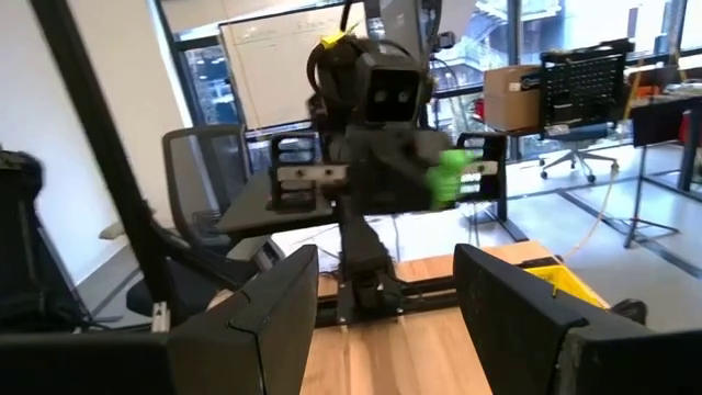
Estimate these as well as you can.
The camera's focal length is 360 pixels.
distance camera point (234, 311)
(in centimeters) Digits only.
6.4
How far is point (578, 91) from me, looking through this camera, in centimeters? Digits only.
197.7
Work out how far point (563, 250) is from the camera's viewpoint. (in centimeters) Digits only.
222.2
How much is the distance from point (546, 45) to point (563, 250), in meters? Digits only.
2.219
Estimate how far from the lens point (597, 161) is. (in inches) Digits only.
133.3
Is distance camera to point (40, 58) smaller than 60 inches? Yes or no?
No
